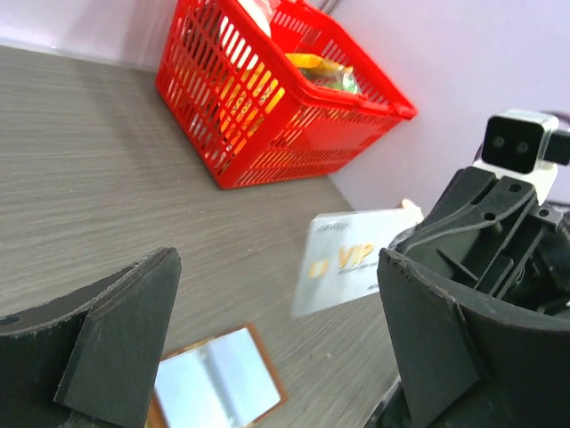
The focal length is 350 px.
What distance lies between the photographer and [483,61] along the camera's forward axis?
26.04 inches

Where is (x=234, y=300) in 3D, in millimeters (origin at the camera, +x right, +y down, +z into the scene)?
(-68, 111, 462)

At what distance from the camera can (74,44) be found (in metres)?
0.577

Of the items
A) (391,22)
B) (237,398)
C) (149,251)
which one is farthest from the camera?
(391,22)

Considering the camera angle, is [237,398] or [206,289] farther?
[206,289]

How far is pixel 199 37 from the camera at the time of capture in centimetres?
52.8

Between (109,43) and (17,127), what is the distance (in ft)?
0.892

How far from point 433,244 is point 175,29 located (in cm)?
54.7

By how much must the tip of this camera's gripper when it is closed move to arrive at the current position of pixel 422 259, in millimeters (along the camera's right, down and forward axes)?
(85, 7, 59)

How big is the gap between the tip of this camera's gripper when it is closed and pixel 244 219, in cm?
42.7

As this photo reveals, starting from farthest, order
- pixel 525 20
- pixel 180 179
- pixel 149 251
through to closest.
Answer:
pixel 525 20, pixel 180 179, pixel 149 251

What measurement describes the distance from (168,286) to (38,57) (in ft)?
1.858

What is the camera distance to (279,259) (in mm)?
564

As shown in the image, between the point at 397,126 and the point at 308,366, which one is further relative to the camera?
the point at 397,126

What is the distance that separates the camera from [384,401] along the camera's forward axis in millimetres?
511

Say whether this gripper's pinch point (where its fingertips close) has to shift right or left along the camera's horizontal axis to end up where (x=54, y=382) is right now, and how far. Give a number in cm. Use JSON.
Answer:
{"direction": "left", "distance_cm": 4.2}

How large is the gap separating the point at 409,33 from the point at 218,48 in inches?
17.76

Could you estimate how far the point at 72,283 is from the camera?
1.158 feet

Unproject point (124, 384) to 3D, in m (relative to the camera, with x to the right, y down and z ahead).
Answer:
(-0.045, 0.047, 0.097)

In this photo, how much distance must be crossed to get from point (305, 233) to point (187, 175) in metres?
0.235

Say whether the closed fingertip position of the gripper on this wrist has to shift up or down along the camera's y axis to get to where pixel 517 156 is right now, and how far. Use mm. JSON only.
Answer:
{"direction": "up", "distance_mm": 64}

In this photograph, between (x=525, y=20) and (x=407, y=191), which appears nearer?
(x=525, y=20)

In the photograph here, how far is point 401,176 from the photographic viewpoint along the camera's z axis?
2.606ft

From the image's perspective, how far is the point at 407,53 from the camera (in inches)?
29.32

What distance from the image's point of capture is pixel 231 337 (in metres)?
0.418

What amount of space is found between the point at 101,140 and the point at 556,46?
0.752 meters

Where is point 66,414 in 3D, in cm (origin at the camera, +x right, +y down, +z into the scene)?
(-4.7, 4.2, 7.4)
